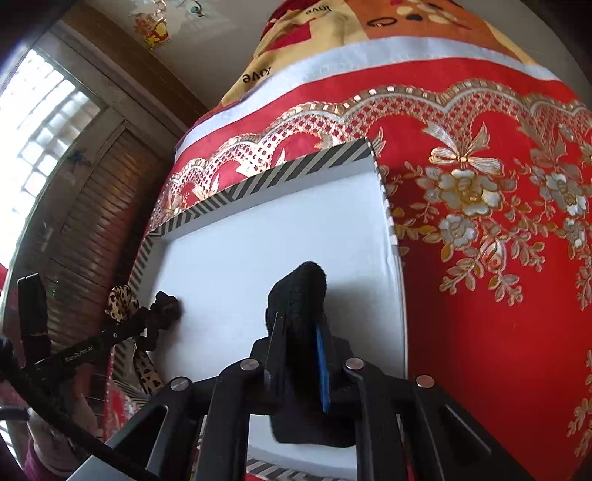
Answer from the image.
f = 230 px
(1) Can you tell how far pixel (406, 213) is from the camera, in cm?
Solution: 15.0 centimetres
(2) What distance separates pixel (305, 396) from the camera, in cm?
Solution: 9.5 centimetres
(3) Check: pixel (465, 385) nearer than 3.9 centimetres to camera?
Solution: No
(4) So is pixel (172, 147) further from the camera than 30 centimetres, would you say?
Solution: Yes
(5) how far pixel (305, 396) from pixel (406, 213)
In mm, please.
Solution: 136 millimetres
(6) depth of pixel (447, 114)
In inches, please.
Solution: 5.8 inches
